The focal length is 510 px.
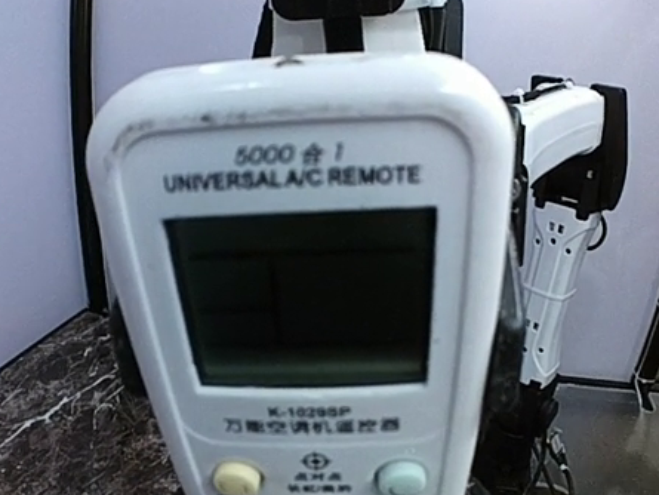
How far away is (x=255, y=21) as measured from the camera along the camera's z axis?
719 millimetres

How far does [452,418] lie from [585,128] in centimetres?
39.1

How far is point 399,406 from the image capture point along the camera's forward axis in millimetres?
66

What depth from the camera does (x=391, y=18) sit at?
13.1 centimetres

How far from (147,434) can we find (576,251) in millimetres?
555

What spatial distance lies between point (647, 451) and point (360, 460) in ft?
2.379

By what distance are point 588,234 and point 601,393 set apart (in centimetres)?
40.8

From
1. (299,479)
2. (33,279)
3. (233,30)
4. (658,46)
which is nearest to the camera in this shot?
(299,479)

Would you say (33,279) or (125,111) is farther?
(33,279)

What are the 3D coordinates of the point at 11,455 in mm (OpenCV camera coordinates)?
(-402, 267, 520)

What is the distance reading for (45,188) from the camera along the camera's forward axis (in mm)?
785

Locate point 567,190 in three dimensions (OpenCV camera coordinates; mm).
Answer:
(223, -52, 439)

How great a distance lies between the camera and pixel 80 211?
883 millimetres

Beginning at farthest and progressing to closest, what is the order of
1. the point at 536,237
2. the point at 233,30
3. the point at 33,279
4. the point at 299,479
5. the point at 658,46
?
the point at 33,279 > the point at 233,30 > the point at 658,46 > the point at 536,237 > the point at 299,479

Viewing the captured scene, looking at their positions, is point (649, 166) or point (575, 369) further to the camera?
point (575, 369)

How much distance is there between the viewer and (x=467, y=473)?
0.241 feet

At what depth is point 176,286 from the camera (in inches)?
2.38

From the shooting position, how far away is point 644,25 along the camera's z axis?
560 mm

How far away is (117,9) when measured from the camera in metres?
0.768

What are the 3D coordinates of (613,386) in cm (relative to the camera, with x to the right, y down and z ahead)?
(47.1, 23.0, 73.2)

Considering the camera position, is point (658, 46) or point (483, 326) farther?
point (658, 46)

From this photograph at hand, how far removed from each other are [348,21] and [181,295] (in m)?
0.094

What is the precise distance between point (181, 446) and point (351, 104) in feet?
0.181
